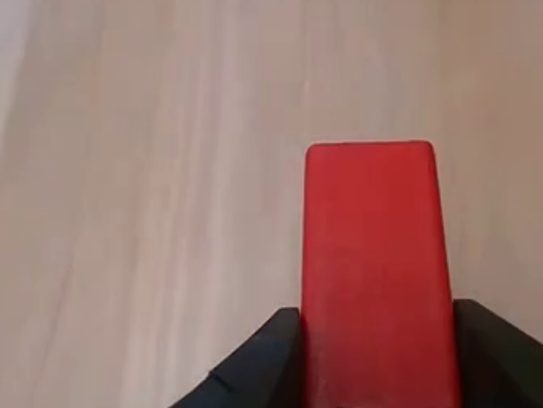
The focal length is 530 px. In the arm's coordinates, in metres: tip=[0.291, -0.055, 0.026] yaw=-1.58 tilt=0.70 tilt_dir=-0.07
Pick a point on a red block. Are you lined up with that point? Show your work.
Red block: pixel (377, 283)
Where the gripper would land if lowered straight down: (363, 341)
Error right in the image ≈ 0.001 m
Error up in the image ≈ 0.007 m
Image right, in the arm's axes = (cos(yaw), sin(yaw)) = (cos(-1.58), sin(-1.58)) = (-0.009, -1.000)
Image up, in the arm's axes = (-sin(yaw), cos(yaw)) = (1.000, -0.009)
Move = error right × image right + error up × image up = 0.001 × (-0.009, -1.000) + 0.007 × (1.000, -0.009) = (0.007, -0.001) m
Target = tip + move = (0.291, -0.055) + (0.007, -0.001) = (0.298, -0.056) m
Length of the move = √(0.007² + (-0.001)²) = 0.007 m
Lined up (within 0.02 m)? 0.007 < 0.02, so yes
